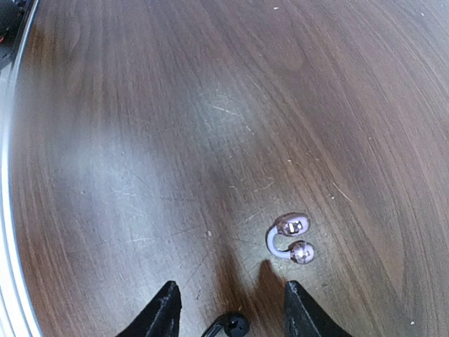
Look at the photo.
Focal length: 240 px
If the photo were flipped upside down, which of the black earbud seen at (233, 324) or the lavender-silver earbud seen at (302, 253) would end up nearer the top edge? the black earbud
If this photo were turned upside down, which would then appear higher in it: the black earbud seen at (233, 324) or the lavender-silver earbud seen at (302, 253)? the black earbud
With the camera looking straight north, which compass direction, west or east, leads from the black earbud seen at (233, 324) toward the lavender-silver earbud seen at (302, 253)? east
